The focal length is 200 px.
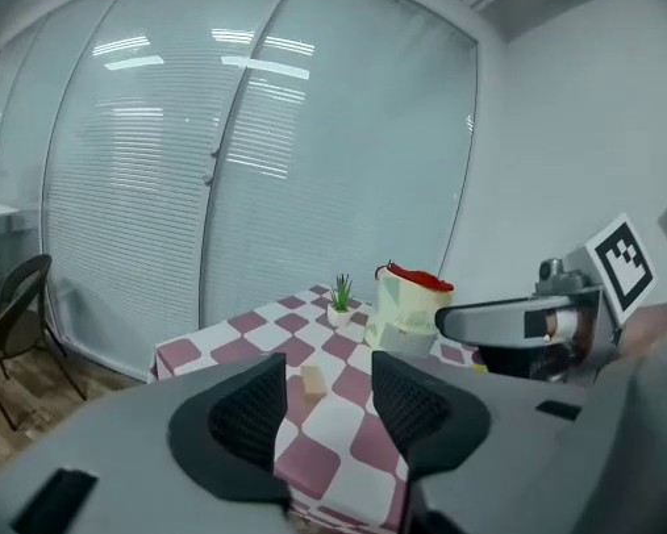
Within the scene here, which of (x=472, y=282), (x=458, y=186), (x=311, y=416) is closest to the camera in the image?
(x=311, y=416)

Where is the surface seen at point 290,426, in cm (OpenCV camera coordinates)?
(-5.6, 20.8, 21.7)

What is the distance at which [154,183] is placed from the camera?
57.7 cm

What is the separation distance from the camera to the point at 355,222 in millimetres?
804

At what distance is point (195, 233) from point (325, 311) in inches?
22.46

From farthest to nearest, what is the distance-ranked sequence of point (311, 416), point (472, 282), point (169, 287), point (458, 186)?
point (472, 282) → point (458, 186) → point (169, 287) → point (311, 416)

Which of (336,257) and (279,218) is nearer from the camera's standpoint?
(279,218)

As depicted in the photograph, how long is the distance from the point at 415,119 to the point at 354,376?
99.6cm

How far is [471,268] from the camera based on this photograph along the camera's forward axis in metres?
0.965

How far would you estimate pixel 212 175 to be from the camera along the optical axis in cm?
61.9

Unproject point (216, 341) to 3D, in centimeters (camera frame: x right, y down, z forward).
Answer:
(-22.0, 14.2, 33.3)

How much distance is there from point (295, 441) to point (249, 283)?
2.230 feet

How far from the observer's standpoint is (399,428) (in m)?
0.069

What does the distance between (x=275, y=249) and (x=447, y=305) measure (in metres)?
0.630

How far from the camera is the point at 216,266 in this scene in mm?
743

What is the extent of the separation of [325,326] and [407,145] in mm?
802

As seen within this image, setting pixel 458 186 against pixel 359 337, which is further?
pixel 458 186

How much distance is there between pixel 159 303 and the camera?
70.1 cm

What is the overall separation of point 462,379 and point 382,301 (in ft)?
1.290

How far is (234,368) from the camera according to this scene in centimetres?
7.7

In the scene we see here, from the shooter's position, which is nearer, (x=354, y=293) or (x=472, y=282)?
(x=354, y=293)

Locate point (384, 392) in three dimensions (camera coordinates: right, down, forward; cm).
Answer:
(2.4, 6.0, 8.4)

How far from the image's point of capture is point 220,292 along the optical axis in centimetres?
77.5
